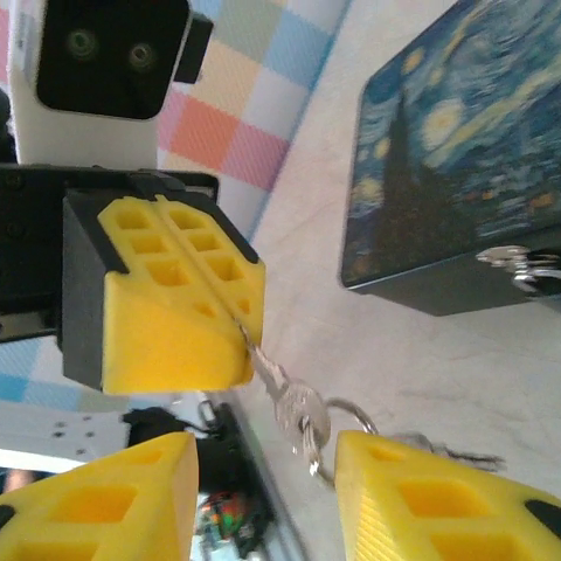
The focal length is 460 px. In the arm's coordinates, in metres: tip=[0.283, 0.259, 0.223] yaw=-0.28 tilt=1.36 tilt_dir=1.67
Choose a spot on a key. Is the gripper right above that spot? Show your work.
Key: at (284, 397)
Where the gripper would land: (311, 463)
Offset right in the picture ≈ -0.002 m
Offset up in the picture ≈ 0.014 m
Picture right, in the arm's axes = (cos(yaw), sin(yaw)) = (cos(-0.28), sin(-0.28)) = (0.961, -0.276)
Picture up, in the arm's axes = (-sin(yaw), cos(yaw)) = (0.276, 0.961)
Move = offset right × picture right + offset up × picture up = -0.002 × (0.961, -0.276) + 0.014 × (0.276, 0.961) = (0.002, 0.014) m
Goal = tip + move = (0.283, 0.259) + (0.002, 0.014) = (0.285, 0.273) m
Length of the move = √(0.002² + 0.014²) = 0.014 m
Lined up (within 0.02 m)? 0.014 < 0.02, so yes
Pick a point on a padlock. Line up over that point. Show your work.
Padlock: at (526, 271)
Where the gripper would land: (311, 463)
Offset right in the picture ≈ -0.003 m
Offset up in the picture ≈ 0.114 m
Picture right, in the arm's axes = (cos(yaw), sin(yaw)) = (cos(-0.28), sin(-0.28)) = (0.961, -0.276)
Picture up, in the arm's axes = (-sin(yaw), cos(yaw)) = (0.276, 0.961)
Move = offset right × picture right + offset up × picture up = -0.003 × (0.961, -0.276) + 0.114 × (0.276, 0.961) = (0.029, 0.110) m
Goal = tip + move = (0.283, 0.259) + (0.029, 0.110) = (0.312, 0.369) m
Length of the move = √(0.029² + 0.110²) = 0.114 m
Lined up already (within 0.02 m)? 0.114 ≥ 0.02, so no
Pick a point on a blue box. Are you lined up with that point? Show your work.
Blue box: at (498, 140)
Where the gripper would land: (311, 463)
Offset right in the picture ≈ 0.026 m
Offset up in the picture ≈ 0.167 m
Picture right, in the arm's axes = (cos(yaw), sin(yaw)) = (cos(-0.28), sin(-0.28)) = (0.961, -0.276)
Picture up, in the arm's axes = (-sin(yaw), cos(yaw)) = (0.276, 0.961)
Move = offset right × picture right + offset up × picture up = 0.026 × (0.961, -0.276) + 0.167 × (0.276, 0.961) = (0.071, 0.153) m
Goal = tip + move = (0.283, 0.259) + (0.071, 0.153) = (0.354, 0.412) m
Length of the move = √(0.071² + 0.153²) = 0.169 m
Lined up (within 0.02 m)? 0.169 ≥ 0.02, so no
